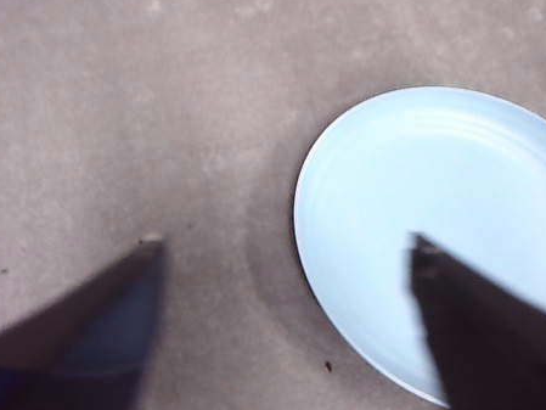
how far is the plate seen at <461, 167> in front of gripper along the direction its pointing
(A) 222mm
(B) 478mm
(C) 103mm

(A) 222mm

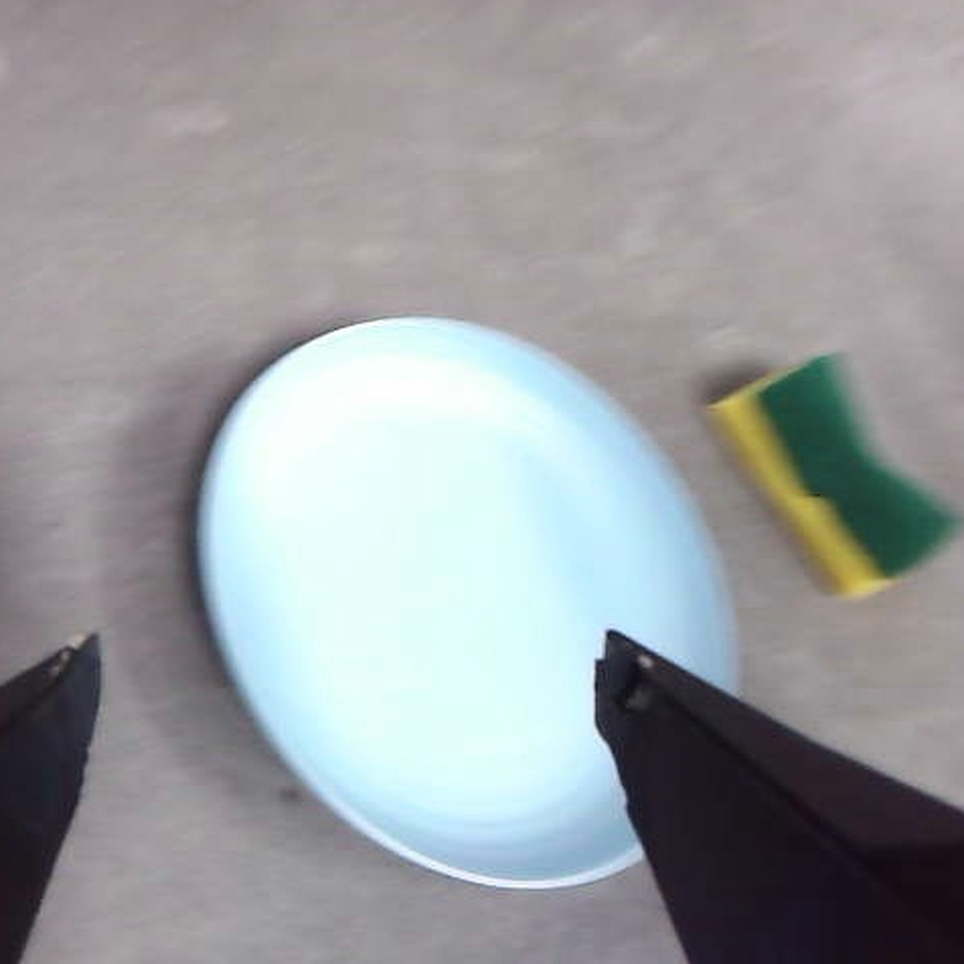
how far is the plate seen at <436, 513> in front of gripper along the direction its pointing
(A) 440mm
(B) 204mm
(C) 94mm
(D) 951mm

(B) 204mm

